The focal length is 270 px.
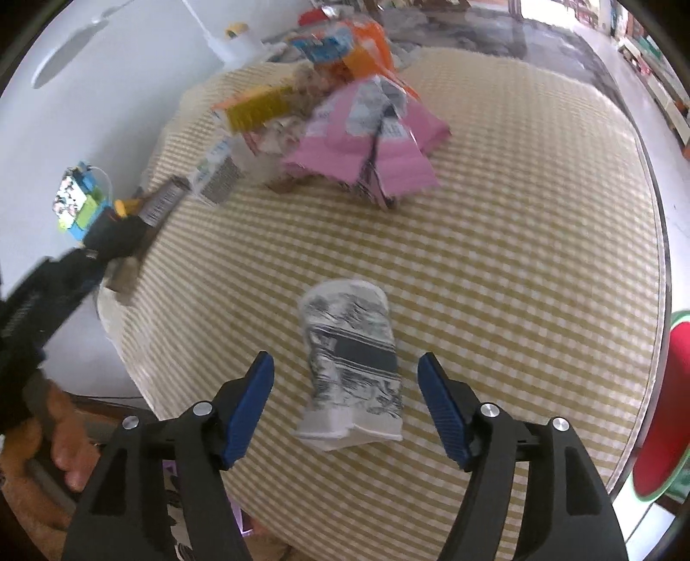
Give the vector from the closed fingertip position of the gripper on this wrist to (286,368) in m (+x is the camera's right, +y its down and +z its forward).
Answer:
(-0.044, 0.020, 0.055)

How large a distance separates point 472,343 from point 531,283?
5.6 centimetres

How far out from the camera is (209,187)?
240 millimetres

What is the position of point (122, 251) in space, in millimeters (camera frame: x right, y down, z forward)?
(-121, -21, 105)

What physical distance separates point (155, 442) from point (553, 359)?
19.7 cm

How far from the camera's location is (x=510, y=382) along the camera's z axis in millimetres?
128

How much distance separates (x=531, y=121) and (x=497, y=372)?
0.730 feet

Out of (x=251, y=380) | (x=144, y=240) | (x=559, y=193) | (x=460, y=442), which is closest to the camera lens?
(x=460, y=442)

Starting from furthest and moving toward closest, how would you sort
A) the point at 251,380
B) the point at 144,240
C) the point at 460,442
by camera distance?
1. the point at 144,240
2. the point at 251,380
3. the point at 460,442

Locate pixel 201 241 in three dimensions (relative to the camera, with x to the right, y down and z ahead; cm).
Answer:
(-16.2, -5.5, 26.4)

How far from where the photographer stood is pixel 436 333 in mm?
154

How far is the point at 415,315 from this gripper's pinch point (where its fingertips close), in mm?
58

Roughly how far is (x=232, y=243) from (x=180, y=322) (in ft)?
0.343

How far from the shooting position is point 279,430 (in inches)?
6.78

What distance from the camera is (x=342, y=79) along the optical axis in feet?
0.609

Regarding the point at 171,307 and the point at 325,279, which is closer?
the point at 325,279

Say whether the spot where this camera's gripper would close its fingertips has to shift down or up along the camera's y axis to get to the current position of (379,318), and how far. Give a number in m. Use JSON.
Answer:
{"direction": "up", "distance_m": 0.021}

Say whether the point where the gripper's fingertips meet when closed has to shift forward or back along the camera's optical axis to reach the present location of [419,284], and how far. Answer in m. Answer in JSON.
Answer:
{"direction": "forward", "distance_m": 0.037}

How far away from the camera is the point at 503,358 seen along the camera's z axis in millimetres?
134

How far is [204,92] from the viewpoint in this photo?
354 millimetres

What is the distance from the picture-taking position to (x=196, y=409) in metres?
0.070

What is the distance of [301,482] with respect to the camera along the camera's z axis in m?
0.155

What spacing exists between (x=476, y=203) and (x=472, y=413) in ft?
0.482

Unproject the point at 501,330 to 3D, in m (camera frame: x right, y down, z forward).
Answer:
(0.094, 0.024, 0.139)

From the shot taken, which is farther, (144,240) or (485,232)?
(485,232)

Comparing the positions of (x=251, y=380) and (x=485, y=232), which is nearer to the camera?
(x=251, y=380)

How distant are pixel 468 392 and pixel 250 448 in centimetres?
17.8
